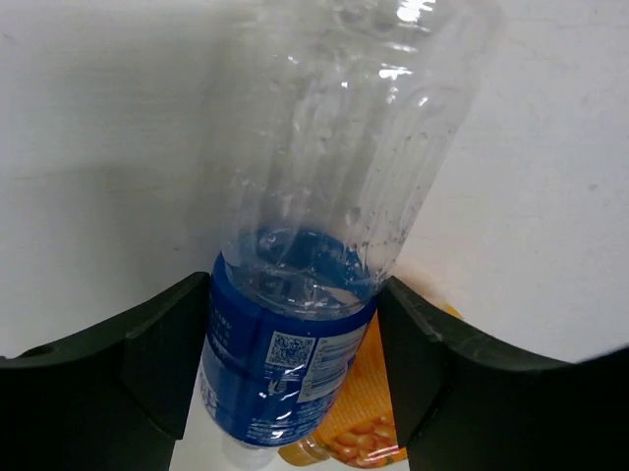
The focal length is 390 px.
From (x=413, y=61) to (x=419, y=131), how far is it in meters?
0.028

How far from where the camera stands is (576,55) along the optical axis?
0.157 meters

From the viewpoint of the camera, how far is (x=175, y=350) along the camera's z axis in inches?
4.37

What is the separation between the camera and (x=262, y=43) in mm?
127

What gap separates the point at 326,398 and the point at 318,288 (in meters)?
0.048

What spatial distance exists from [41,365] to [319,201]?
12.3 centimetres

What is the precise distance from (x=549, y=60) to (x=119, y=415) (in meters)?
0.192

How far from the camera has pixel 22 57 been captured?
0.373 feet

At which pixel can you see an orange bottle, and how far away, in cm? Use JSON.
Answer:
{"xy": [360, 432], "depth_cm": 17.2}

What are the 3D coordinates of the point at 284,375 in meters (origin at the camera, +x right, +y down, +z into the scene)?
(-0.007, 0.043, 0.121)

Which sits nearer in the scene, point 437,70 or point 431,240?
point 437,70

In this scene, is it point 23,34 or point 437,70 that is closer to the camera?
point 23,34

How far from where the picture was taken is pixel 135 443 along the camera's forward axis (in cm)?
8.6

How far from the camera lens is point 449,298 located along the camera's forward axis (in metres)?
0.223

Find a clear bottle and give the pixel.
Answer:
[315,246]

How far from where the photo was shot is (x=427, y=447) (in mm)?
85

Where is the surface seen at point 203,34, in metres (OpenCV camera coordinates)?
(-0.033, -0.065, 0.122)

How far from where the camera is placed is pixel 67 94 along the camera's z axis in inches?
4.79

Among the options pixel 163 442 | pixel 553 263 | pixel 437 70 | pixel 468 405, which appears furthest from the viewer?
pixel 553 263
